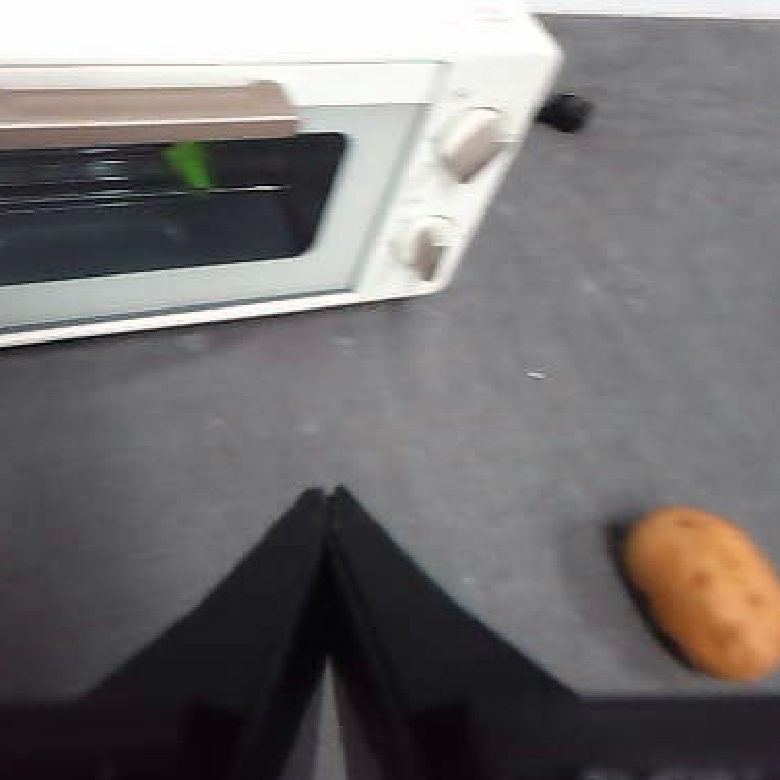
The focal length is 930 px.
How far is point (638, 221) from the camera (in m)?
0.726
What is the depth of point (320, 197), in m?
0.482
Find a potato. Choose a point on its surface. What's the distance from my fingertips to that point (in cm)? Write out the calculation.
Where the fingertips would meet: pixel (333, 556), depth ≈ 12.3 cm
Potato: pixel (710, 589), depth ≈ 45.9 cm
Ahead = object depth - fingertip depth = 45.9 - 12.3 = 33.6 cm
Right of the fingertips ≈ 18.7 cm
Down from the fingertips ≈ 9.6 cm
Straight-line distance = √(ahead² + right² + down²) = √(33.6² + 18.7² + 9.6²) = 39.6 cm
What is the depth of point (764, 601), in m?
0.458
